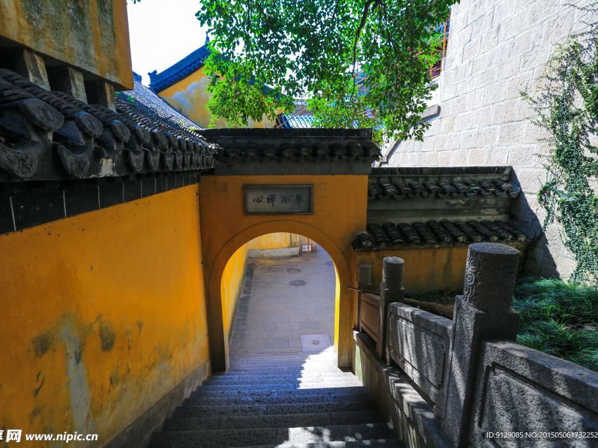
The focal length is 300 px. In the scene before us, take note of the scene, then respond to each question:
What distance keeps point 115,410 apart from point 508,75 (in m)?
8.82

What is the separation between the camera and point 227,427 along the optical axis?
12.7 ft

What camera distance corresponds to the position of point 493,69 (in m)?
7.07

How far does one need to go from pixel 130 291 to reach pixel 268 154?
3.04 metres

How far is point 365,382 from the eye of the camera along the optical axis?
16.7ft

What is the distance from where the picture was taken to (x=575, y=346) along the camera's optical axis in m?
3.59

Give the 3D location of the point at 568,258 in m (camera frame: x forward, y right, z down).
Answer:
(5.34, 4.67, 0.59)

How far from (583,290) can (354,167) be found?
162 inches

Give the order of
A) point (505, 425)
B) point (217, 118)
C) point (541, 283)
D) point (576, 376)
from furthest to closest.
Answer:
point (217, 118) > point (541, 283) > point (505, 425) > point (576, 376)

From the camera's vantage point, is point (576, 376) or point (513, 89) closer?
point (576, 376)

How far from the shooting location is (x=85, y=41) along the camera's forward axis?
97.7 inches

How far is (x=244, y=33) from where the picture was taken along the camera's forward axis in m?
5.71

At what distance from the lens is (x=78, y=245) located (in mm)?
2296

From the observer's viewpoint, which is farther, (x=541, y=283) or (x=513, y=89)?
(x=513, y=89)

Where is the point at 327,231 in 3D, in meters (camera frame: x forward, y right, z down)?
(5.94, 0.55, 0.15)

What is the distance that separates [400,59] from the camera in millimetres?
6370

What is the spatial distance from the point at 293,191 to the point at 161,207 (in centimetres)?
258

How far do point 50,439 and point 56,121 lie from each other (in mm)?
2176

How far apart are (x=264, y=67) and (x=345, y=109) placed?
2650mm

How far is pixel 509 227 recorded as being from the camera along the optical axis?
20.0ft

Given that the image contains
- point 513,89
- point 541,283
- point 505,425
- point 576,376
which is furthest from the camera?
point 513,89

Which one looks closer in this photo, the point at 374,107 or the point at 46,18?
the point at 46,18

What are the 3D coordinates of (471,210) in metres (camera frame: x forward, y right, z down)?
(6.20, 3.49, -0.27)
